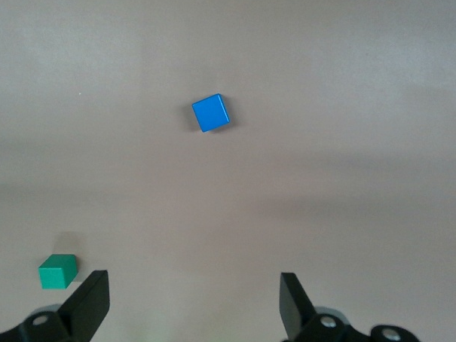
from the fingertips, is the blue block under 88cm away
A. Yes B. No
A.

